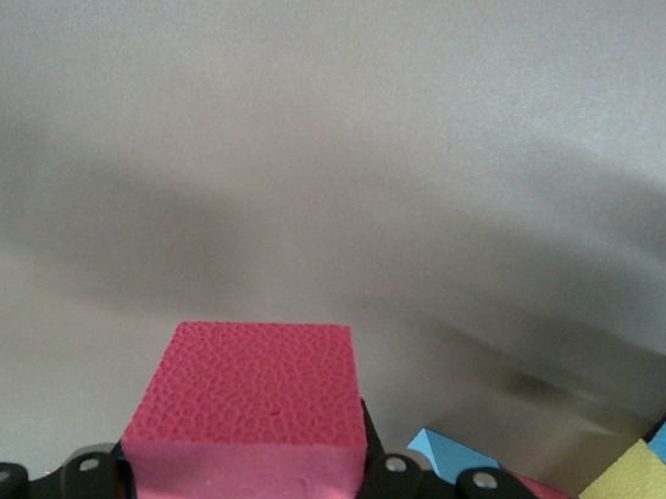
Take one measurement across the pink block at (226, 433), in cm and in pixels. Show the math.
True size ≈ 5.9 cm
Edge pixels: (125, 433), (364, 433)
Size in the image = 364 − 125 = 239 px
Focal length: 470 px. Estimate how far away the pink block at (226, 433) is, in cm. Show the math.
Depth = focal length × true size ÷ size in the image = 470 × 5.9 ÷ 239 = 11.6 cm
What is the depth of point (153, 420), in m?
0.119
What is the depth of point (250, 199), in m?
0.254
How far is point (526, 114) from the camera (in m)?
0.232
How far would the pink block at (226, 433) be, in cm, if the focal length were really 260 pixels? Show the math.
Depth = focal length × true size ÷ size in the image = 260 × 5.9 ÷ 239 = 6.4 cm
